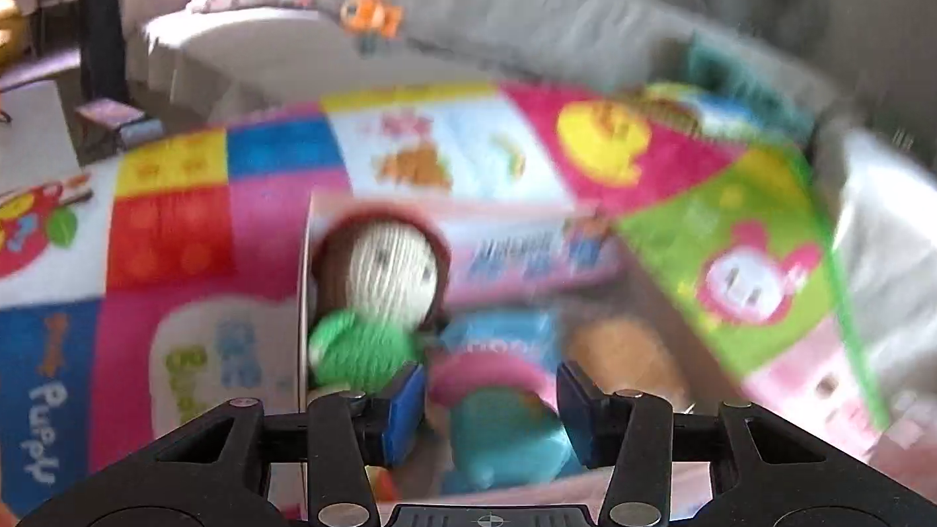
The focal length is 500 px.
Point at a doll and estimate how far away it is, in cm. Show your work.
Location: (378, 270)
Edges: (317, 292), (435, 312)
Apparent size = √((435 − 317)² + (312 − 292)²) = 120 px
Actual size ≈ 6.1 cm
Distance from the camera = focal length × actual size ÷ apparent size = 500 × 6.1 ÷ 120 = 25.4 cm
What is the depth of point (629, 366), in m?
0.219
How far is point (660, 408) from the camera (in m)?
0.090
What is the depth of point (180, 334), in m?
0.243
